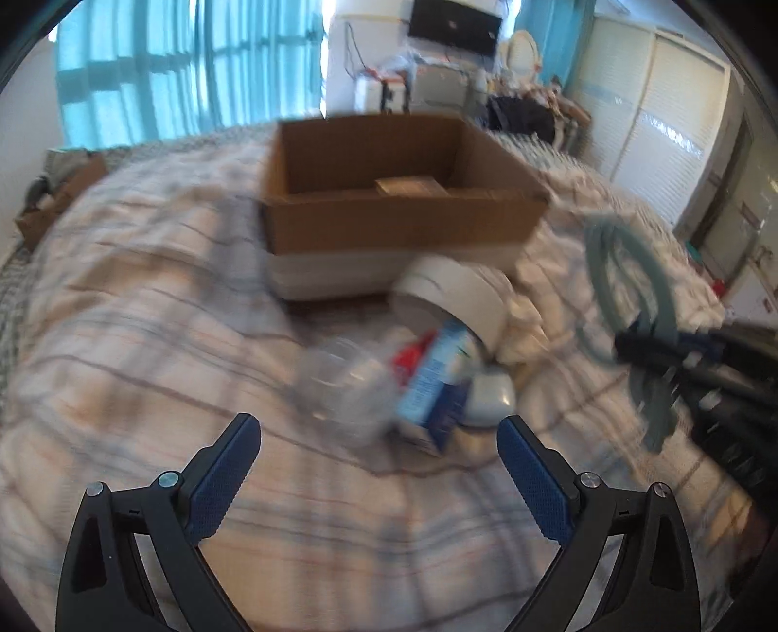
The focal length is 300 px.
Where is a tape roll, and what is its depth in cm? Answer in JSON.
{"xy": [438, 288], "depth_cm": 16.7}
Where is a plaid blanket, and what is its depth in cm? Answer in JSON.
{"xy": [155, 332], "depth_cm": 14.8}
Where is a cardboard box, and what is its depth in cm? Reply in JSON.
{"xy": [322, 205], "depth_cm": 16.3}
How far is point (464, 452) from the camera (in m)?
0.17
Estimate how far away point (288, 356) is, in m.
0.20
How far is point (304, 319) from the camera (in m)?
0.23
